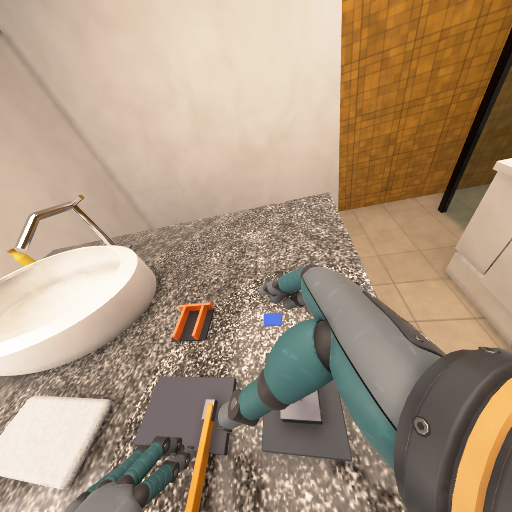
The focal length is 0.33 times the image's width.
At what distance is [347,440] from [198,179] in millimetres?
2254

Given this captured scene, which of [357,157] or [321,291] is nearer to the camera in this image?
[321,291]

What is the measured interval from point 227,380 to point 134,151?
7.701 feet

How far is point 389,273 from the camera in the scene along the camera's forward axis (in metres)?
1.468

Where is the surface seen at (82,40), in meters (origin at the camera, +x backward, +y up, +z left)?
(-1.423, 1.619, 1.304)

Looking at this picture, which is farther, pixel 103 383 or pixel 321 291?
pixel 103 383

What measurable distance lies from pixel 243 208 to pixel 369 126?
4.646 ft

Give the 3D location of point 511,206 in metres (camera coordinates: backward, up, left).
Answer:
(-0.903, 0.236, -1.218)

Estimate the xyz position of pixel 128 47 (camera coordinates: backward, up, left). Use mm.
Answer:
(-1429, 1573, 962)

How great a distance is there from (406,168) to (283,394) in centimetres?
245.2

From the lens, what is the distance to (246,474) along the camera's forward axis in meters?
0.321

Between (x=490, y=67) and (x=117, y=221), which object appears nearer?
(x=490, y=67)

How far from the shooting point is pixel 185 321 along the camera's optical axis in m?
0.573

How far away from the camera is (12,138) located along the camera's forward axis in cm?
140.1

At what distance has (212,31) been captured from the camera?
4.401 ft

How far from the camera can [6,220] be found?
4.312 feet

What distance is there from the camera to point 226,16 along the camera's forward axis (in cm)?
129.0

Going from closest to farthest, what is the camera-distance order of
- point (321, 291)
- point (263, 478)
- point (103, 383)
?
1. point (321, 291)
2. point (263, 478)
3. point (103, 383)

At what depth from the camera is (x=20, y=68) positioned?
4.923 feet

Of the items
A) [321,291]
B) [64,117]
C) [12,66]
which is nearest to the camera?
[321,291]

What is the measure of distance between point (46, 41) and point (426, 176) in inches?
134.72

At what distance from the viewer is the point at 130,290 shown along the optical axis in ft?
1.986

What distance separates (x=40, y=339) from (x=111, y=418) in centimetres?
29.2
